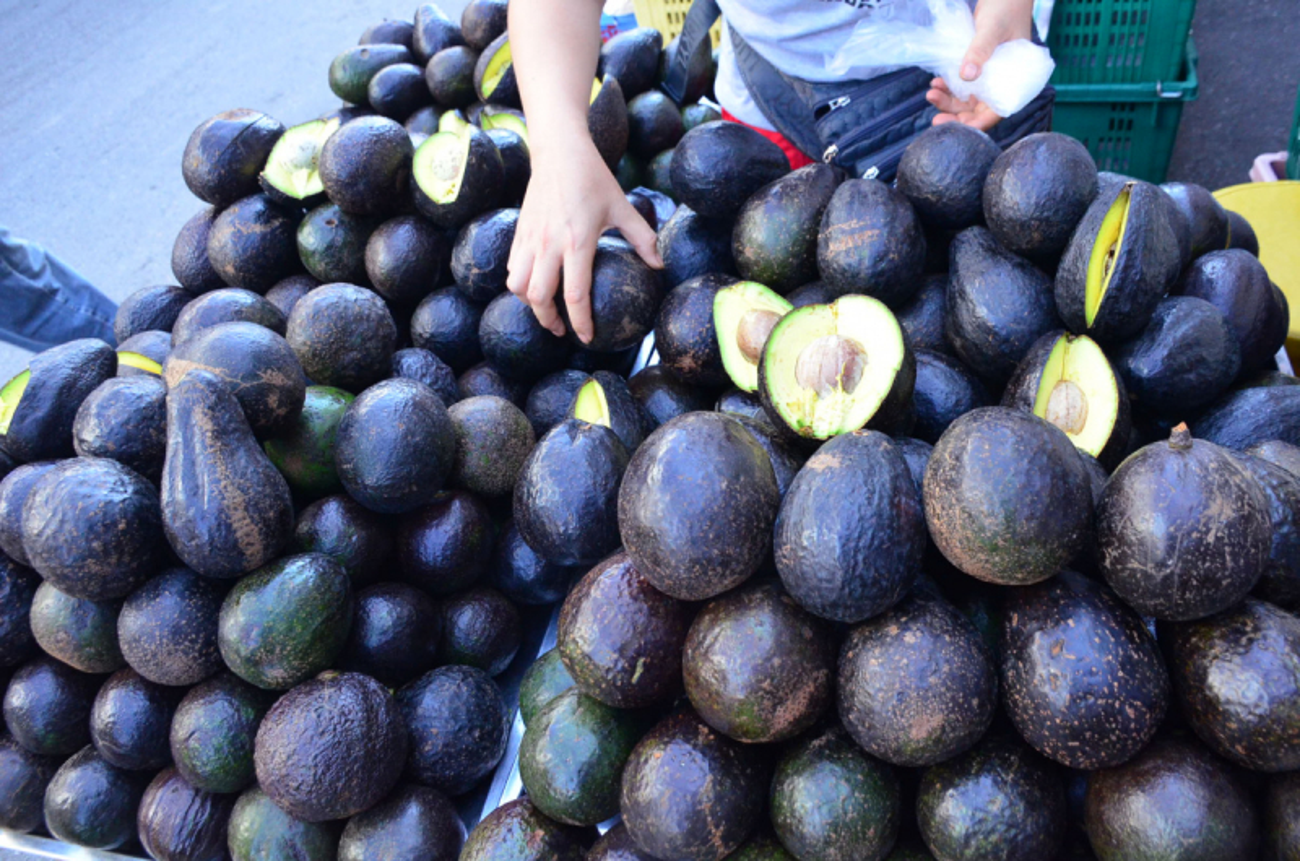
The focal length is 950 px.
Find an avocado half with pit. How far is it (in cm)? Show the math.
Position in the image: (837, 369)
Edges: (759, 387), (910, 351)
Size in pixels = √((910 − 759)² + (387 − 351)²) = 155 px
Actual size ≈ 9.5 cm
Depth = focal length × actual size / size in pixels = 950 × 9.5 / 155 = 58.2 cm
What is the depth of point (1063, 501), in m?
0.470
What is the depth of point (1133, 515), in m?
0.468
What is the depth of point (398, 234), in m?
0.855
